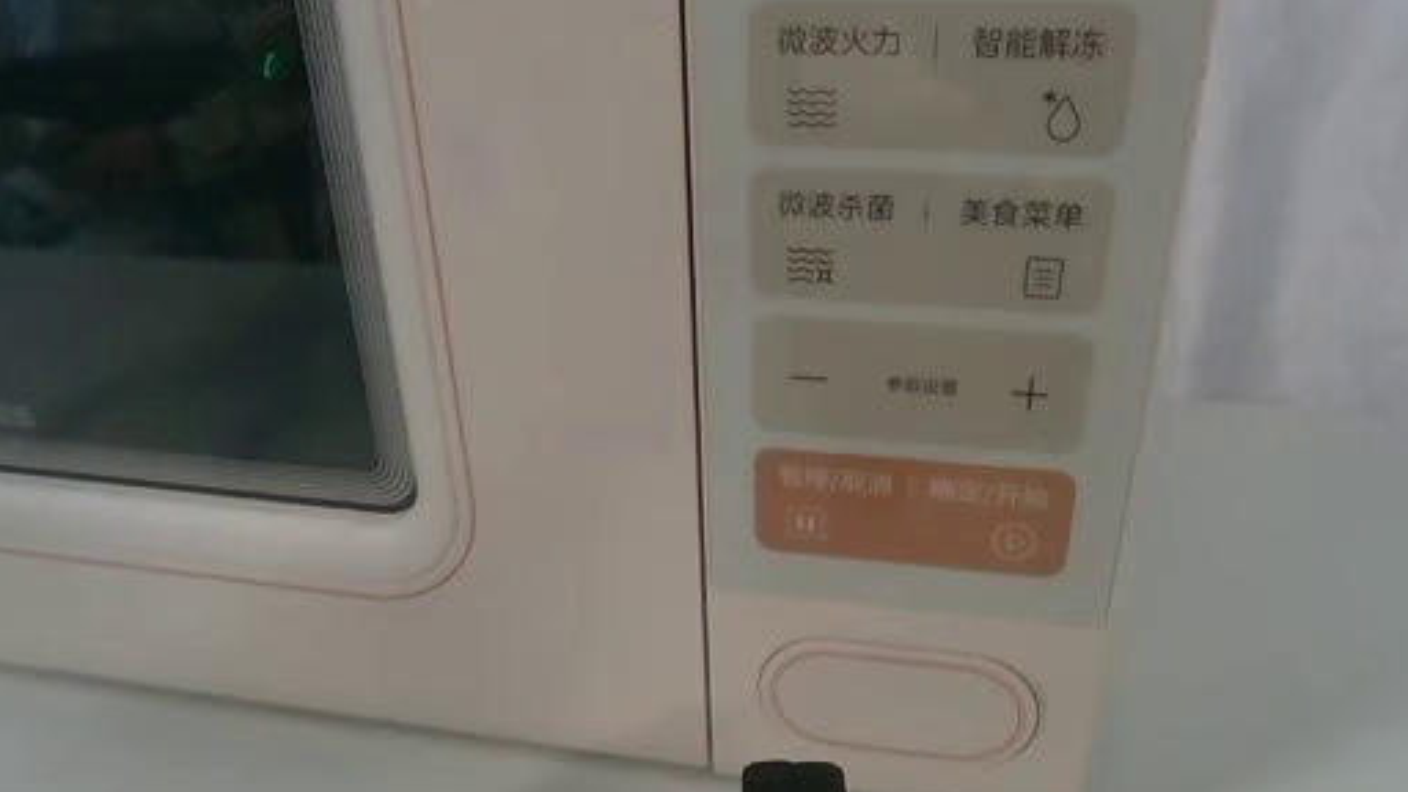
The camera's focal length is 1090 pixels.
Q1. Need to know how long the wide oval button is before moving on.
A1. ~58 mm

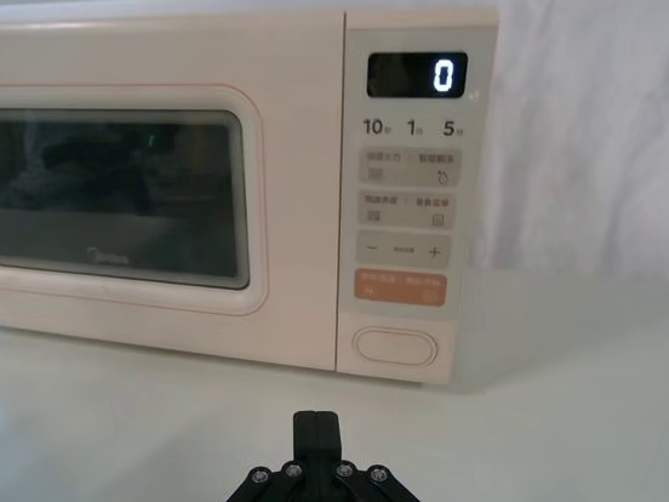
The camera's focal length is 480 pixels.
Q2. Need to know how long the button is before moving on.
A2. ~57 mm

